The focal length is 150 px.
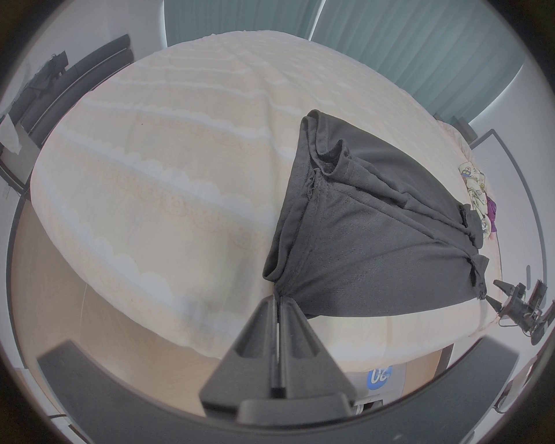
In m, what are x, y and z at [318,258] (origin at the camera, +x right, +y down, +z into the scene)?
(0.030, 0.027, 0.104)

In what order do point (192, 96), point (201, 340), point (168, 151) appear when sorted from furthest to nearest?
1. point (192, 96)
2. point (168, 151)
3. point (201, 340)

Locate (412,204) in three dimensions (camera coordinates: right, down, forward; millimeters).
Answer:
(168, -22, 147)

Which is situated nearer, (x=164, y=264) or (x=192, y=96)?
(x=164, y=264)

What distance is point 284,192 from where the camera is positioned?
4.84 inches

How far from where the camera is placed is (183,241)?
9.2 centimetres

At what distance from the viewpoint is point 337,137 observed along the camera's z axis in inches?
5.96

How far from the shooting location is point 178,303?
0.080 meters

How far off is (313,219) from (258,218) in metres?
0.041

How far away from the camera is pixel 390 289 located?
0.370 ft

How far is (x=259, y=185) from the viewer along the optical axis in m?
0.120

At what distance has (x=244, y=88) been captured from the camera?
169mm

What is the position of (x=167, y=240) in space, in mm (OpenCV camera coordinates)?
(-76, 13, 89)

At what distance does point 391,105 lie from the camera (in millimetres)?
321

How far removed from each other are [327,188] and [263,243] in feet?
0.233

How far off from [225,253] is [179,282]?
3.7cm

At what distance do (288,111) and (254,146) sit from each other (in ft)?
0.286

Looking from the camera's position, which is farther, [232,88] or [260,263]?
[232,88]

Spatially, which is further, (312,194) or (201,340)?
(312,194)

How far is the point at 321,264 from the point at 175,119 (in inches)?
8.13

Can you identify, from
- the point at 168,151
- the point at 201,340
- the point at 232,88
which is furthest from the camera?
the point at 232,88

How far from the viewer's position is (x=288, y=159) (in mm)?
137

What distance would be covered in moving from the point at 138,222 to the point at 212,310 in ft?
0.271
